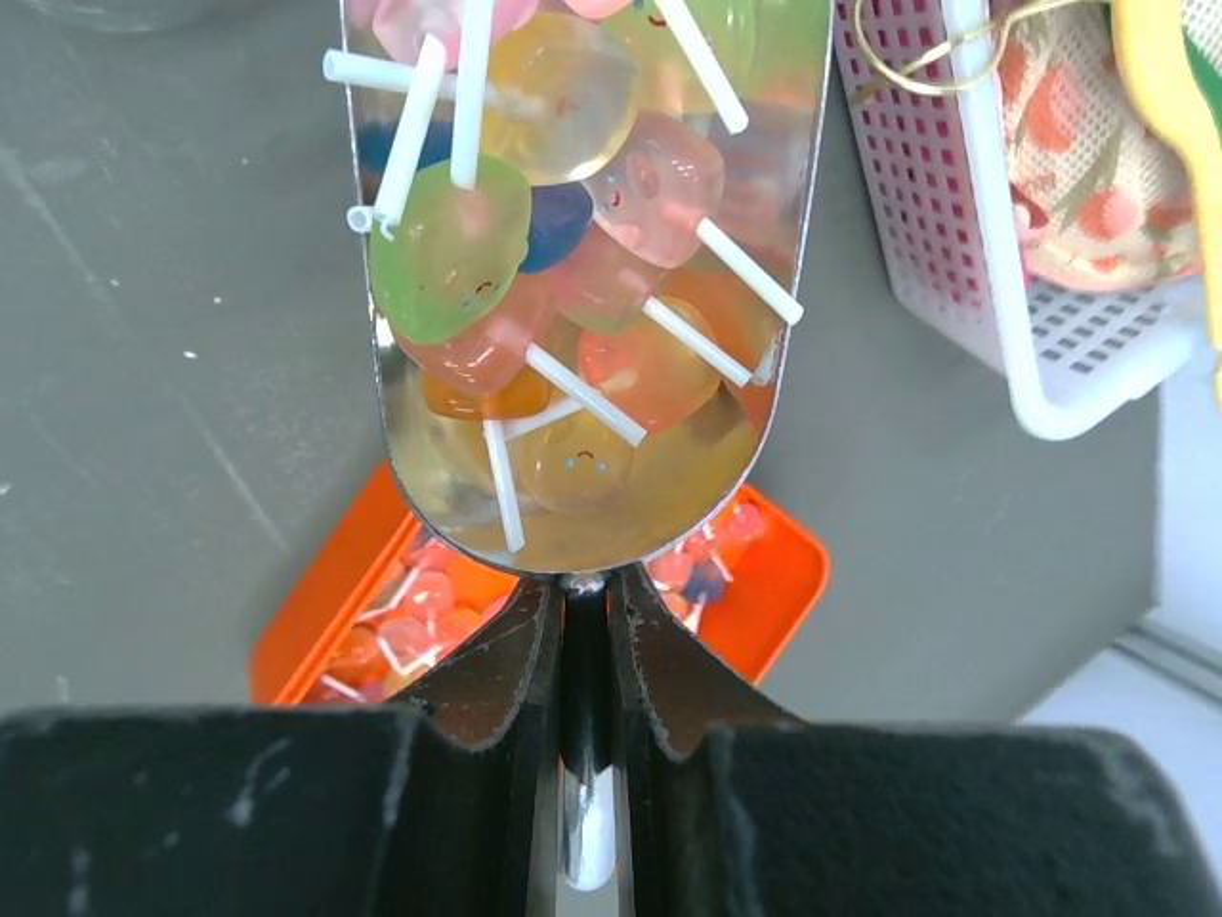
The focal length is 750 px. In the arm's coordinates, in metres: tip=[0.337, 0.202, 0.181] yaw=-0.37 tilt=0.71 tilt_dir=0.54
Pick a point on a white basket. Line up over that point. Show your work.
White basket: pixel (1075, 354)
Where the gripper would land: (397, 392)
Error right in the picture ≈ 0.273 m
Error up in the picture ≈ 0.008 m
Picture right, in the arm's axes = (cos(yaw), sin(yaw)) = (cos(-0.37), sin(-0.37)) = (0.932, -0.362)
Picture up, in the arm's axes = (-sin(yaw), cos(yaw)) = (0.362, 0.932)
Move = error right · picture right + error up · picture up = 0.273 · (0.932, -0.362) + 0.008 · (0.362, 0.932) = (0.257, -0.091) m
Goal = tip + move = (0.337, 0.202) + (0.257, -0.091) = (0.594, 0.111) m
Distance to move = √(0.257² + (-0.091)²) = 0.273 m
Lined up to begin with (within 0.02 m)? 0.273 ≥ 0.02, so no
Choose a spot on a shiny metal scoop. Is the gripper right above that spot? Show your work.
Shiny metal scoop: pixel (690, 467)
Where the gripper would land: (397, 392)
Error right in the picture ≈ 0.004 m
Error up in the picture ≈ 0.028 m, ignoring height (the point only appears below the landing spot because of the viewpoint)
Picture right, in the arm's axes = (cos(yaw), sin(yaw)) = (cos(-0.37), sin(-0.37)) = (0.932, -0.362)
Picture up, in the arm's axes = (-sin(yaw), cos(yaw)) = (0.362, 0.932)
Move = error right · picture right + error up · picture up = 0.004 · (0.932, -0.362) + 0.028 · (0.362, 0.932) = (0.014, 0.025) m
Goal = tip + move = (0.337, 0.202) + (0.014, 0.025) = (0.351, 0.227) m
Distance to move = √(0.014² + 0.025²) = 0.029 m
Lined up (within 0.02 m)? 0.029 ≥ 0.02, so no
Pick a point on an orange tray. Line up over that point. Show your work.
Orange tray: pixel (783, 572)
Where the gripper would land: (397, 392)
Error right in the picture ≈ 0.171 m
Error up in the picture ≈ -0.101 m
Picture right, in the arm's axes = (cos(yaw), sin(yaw)) = (cos(-0.37), sin(-0.37)) = (0.932, -0.362)
Picture up, in the arm's axes = (-sin(yaw), cos(yaw)) = (0.362, 0.932)
Move = error right · picture right + error up · picture up = 0.171 · (0.932, -0.362) + (-0.101) · (0.362, 0.932) = (0.123, -0.156) m
Goal = tip + move = (0.337, 0.202) + (0.123, -0.156) = (0.460, 0.046) m
Distance to move = √(0.123² + (-0.156)²) = 0.199 m
Lined up to begin with (within 0.02 m)? 0.199 ≥ 0.02, so no
